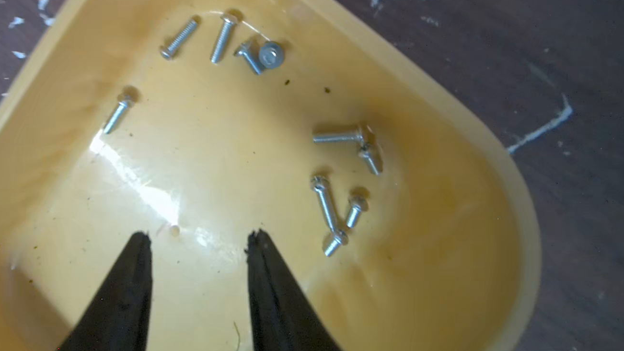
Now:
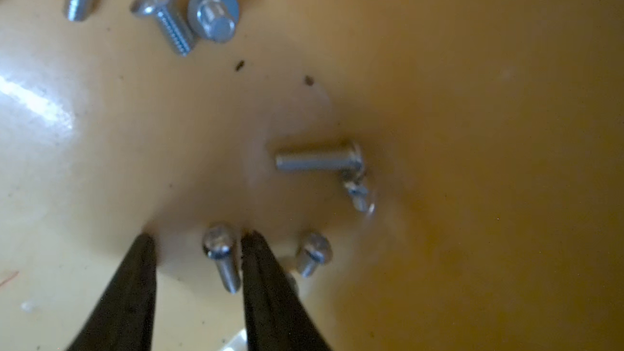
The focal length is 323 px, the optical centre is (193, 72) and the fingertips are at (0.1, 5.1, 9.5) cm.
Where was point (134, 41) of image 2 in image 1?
[235, 69]
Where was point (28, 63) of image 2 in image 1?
[194, 86]
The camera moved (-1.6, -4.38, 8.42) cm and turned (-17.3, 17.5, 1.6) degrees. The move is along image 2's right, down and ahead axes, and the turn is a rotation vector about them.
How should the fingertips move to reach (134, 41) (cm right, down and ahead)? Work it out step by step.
Match in image 1: (235, 69)
Lens distortion: small
Without the rotation = (235, 69) rotated by (17.3, -17.5, -1.6) degrees = (133, -33)
Shift in y = -33 − 41 = -74 px
Pixels from centre = -33 − 72 = -105 px
Depth = (focal length × move down − pixels from centre × move ahead) / shift = (323 × (-4.38) − (-105) × 8.42) / (-74) = (-1414.74 − (-884.1)) / (-74) = -530.64 / (-74) = 7.2 cm
Right of the camera = (x − centre x) × depth / focal length = (134 − 193) × 7.2 / 323 = -1.3 cm
Down from the camera = (y − centre y) × depth / focal length = (41 − 72) × 7.2 / 323 = -0.7 cm
Offset = (right, down, depth) − fingertips = (-1.3, -0.7, 7.2) − (0.1, 5.1, 9.5) = (-1.4, -5.8, -2.3) cm
Between the fingers? no
